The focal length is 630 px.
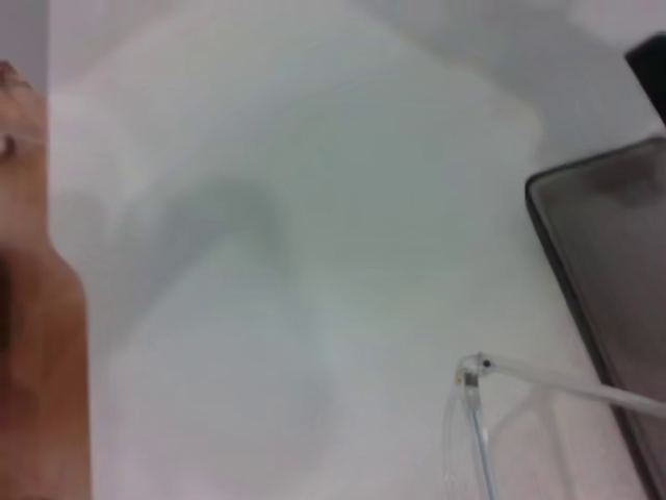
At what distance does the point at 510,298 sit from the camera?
28.2 cm

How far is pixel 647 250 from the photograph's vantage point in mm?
270

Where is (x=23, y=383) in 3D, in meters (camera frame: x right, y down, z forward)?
(-0.626, 0.261, 1.259)

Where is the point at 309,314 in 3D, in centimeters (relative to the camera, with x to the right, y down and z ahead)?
(-1.5, 3.0, 30.4)

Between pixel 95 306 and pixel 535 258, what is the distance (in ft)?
0.746

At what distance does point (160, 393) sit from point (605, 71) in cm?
27.3

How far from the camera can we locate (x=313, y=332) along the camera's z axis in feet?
0.980

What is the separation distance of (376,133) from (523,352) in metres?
0.143

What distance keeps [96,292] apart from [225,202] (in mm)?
84

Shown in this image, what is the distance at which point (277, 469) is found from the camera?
27.4 cm

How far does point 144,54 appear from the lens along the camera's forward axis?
16.92 inches

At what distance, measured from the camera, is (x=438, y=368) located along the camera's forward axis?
276mm

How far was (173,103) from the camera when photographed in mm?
400

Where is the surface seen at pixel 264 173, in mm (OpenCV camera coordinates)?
(-42, -44, 352)

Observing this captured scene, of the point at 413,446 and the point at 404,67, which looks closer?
the point at 413,446

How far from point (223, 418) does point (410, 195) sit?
0.141 m

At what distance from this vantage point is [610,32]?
334mm

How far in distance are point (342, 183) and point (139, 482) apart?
174mm

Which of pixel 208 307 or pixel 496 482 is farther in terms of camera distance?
pixel 208 307

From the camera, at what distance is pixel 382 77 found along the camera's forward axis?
0.361 meters

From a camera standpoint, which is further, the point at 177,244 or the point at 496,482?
the point at 177,244
